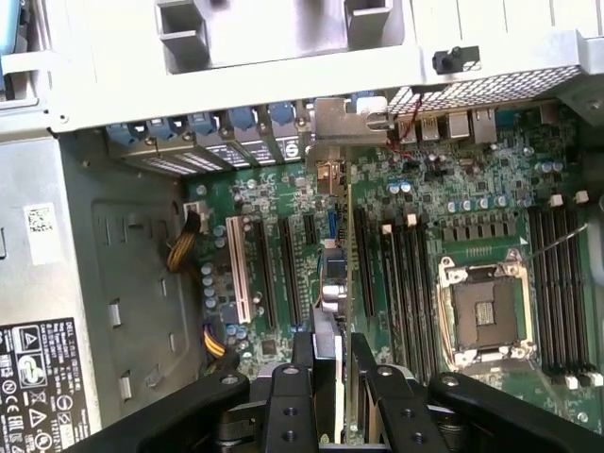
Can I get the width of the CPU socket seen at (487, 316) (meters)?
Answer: 0.073 meters
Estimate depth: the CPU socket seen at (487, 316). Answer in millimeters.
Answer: 306 millimeters
